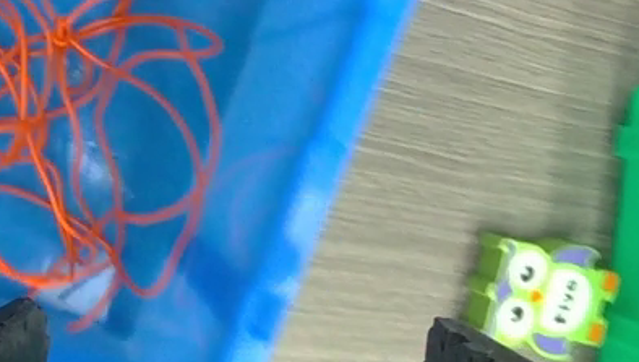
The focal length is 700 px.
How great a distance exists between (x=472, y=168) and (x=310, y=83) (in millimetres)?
150

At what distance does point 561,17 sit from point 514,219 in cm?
9.4

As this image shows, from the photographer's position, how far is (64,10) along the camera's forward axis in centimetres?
25.2

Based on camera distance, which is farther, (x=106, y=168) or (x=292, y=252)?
(x=106, y=168)

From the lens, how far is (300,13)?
0.233 m

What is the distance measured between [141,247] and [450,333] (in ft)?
0.550

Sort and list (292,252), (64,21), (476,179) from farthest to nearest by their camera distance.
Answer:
1. (476,179)
2. (64,21)
3. (292,252)

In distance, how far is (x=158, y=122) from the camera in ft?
0.882

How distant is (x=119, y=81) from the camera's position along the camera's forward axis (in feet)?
0.857

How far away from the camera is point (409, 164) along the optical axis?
0.316 metres

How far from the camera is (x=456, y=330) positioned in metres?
0.130

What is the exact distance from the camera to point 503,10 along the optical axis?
324 mm

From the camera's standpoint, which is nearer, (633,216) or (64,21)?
(64,21)

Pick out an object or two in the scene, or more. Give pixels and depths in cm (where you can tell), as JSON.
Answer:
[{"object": "blue bin", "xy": [339, 77], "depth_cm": 18.2}, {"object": "red cable", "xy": [33, 106]}]

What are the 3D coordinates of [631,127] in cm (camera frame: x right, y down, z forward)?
(14.3, -2.4, 34.3)

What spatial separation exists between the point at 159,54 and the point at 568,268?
206 millimetres

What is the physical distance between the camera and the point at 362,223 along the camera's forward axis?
0.310 meters

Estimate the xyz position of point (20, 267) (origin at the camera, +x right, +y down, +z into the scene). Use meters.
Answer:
(-0.114, 0.032, 0.254)
